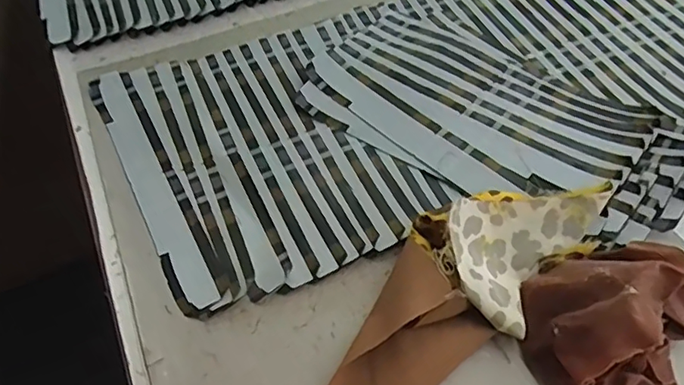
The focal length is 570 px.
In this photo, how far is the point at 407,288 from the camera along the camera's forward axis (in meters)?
0.356

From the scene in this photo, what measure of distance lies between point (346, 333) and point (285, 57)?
26.0cm

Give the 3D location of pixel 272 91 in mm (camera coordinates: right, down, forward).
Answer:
(-59, -86, 485)

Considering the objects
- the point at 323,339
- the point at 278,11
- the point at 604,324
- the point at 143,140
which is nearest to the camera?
the point at 604,324

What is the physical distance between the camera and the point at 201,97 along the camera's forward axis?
0.469 meters

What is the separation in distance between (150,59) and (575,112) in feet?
1.184

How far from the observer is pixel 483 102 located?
0.458 metres

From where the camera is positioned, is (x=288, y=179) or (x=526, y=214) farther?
(x=288, y=179)

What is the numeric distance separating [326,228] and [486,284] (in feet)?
0.383

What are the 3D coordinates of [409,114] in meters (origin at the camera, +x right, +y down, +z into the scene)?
(0.055, -0.063, 0.460)

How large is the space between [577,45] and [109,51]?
0.420 m

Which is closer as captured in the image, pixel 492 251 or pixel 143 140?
pixel 492 251

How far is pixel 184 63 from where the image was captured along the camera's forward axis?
1.634 ft

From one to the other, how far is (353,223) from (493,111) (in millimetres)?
150

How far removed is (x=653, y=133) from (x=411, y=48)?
0.667ft

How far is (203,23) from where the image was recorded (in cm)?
54.0

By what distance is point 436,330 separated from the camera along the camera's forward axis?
352 mm

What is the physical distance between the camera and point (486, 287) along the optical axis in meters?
0.352

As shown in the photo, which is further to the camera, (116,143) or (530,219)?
(116,143)

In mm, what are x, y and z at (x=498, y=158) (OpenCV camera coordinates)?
(118, -25, 428)

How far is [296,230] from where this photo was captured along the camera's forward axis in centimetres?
40.8

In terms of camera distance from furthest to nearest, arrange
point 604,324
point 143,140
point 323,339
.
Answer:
point 143,140 > point 323,339 > point 604,324

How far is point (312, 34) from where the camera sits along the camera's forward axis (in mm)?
523
